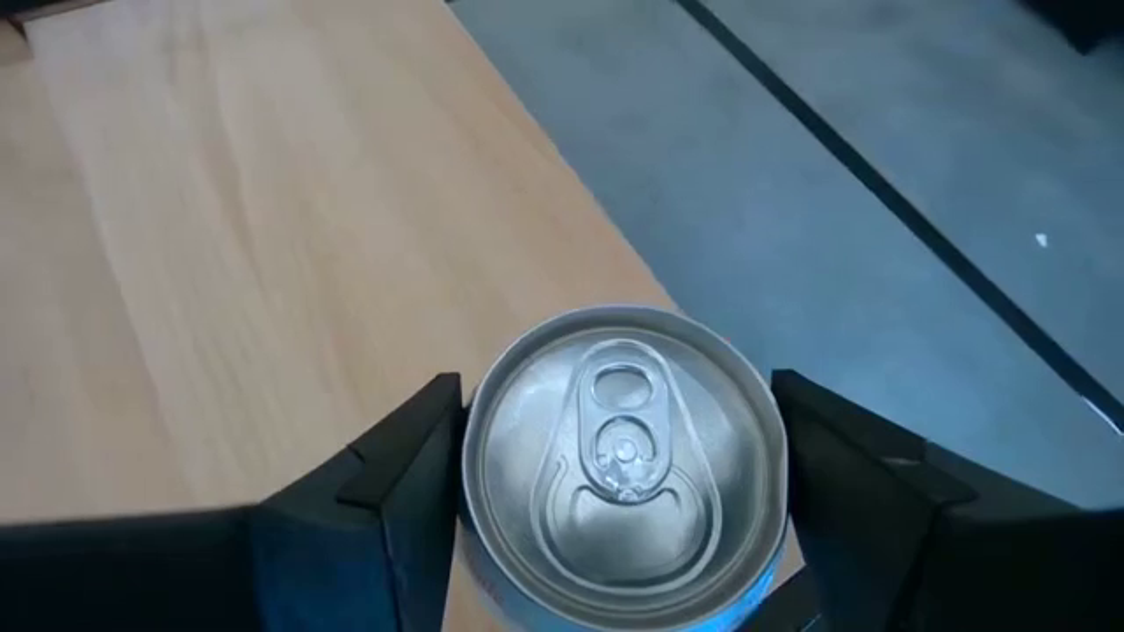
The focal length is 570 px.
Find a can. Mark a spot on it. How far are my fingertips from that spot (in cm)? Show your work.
Where the fingertips would meet: pixel (614, 415), depth ≈ 10.9 cm
Can: pixel (626, 462), depth ≈ 8.8 cm
Forward = object depth - fingertip depth = 8.8 - 10.9 = -2.1 cm
Right of the fingertips ≈ 0.0 cm
Down from the fingertips ≈ 0.4 cm
Total distance = sqrt(forward^2 + right^2 + down^2) = sqrt((-2.1)^2 + 0.0^2 + 0.4^2) = 2.1 cm
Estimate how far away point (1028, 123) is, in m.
1.698
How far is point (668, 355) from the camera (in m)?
0.099
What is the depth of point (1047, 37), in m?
1.876
